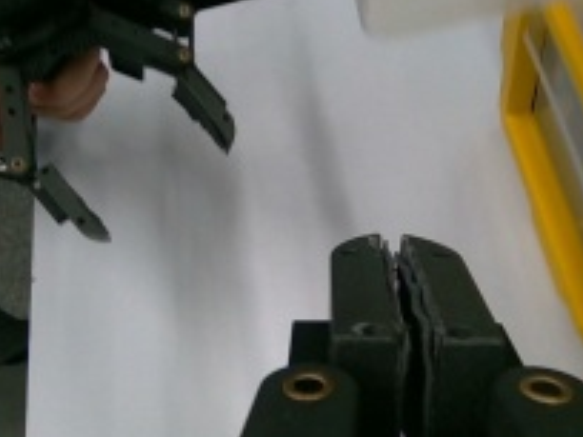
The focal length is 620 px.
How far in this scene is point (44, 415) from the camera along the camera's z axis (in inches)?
13.86

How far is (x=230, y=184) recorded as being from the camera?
1.346 feet

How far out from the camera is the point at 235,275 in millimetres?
378

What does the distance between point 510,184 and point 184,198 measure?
0.207 meters

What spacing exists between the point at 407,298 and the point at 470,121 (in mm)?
331

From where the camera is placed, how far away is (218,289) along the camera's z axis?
37.5cm

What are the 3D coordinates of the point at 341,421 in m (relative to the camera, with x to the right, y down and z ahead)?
(0.005, 0.021, 0.064)

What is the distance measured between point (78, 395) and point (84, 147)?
17.7cm

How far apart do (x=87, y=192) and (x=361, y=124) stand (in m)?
0.190

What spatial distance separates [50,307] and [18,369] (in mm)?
129

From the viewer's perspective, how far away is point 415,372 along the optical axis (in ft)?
0.274

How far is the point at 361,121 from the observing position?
418mm

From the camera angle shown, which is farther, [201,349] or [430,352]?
[201,349]

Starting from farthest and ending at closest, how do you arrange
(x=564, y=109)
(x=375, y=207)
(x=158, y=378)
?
(x=375, y=207) → (x=158, y=378) → (x=564, y=109)

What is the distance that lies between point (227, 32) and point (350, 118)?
4.99 inches

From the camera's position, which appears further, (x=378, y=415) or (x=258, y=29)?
(x=258, y=29)

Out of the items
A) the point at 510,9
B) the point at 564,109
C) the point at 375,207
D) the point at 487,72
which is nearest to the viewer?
the point at 510,9

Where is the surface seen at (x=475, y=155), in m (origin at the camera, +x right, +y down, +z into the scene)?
(0.117, -0.040, 0.390)

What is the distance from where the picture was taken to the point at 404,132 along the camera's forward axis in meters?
0.408

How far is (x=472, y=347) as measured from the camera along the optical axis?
0.075 m

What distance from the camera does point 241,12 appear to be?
48.4 centimetres

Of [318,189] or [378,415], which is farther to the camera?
[318,189]

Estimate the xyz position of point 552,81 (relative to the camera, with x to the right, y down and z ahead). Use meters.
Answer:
(0.123, -0.064, 0.286)
